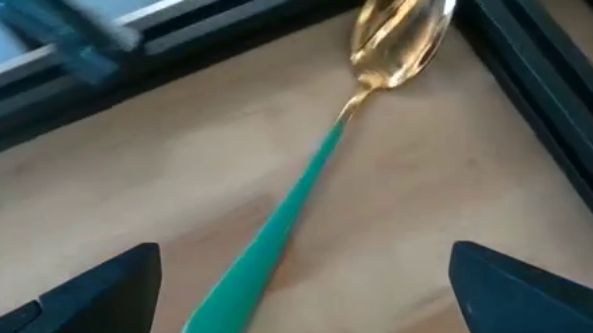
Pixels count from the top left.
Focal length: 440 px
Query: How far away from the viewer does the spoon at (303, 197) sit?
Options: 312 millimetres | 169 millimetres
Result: 169 millimetres
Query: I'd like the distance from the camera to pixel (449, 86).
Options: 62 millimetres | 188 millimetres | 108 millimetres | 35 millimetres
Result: 188 millimetres
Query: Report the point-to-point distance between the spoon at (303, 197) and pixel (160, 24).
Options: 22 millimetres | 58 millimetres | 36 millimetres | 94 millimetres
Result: 94 millimetres
